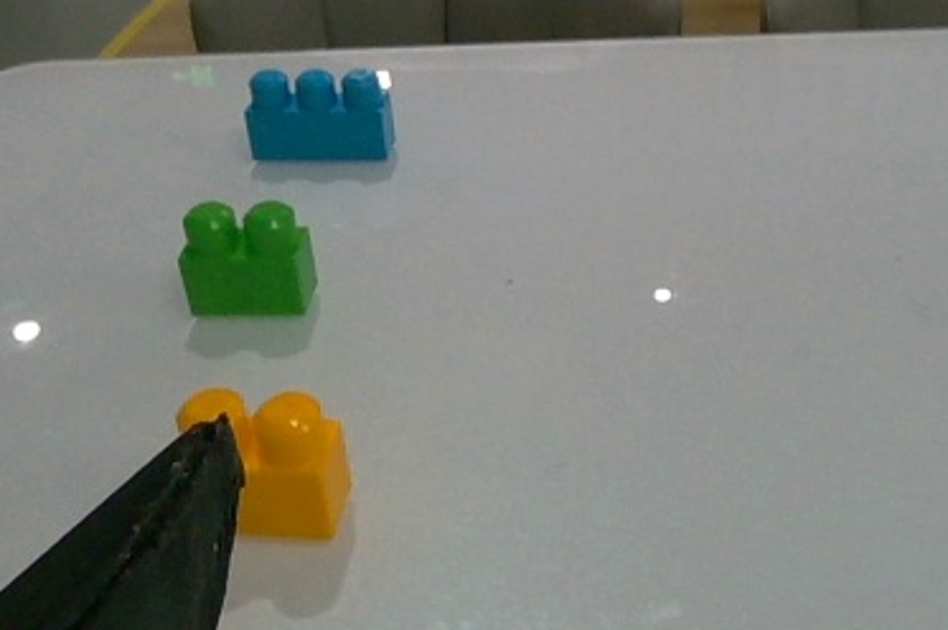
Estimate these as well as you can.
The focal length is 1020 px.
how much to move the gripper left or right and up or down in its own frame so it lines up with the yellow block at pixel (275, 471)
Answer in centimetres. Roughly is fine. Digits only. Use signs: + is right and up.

[-11, -23]

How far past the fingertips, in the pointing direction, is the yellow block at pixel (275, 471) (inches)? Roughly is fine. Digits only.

8

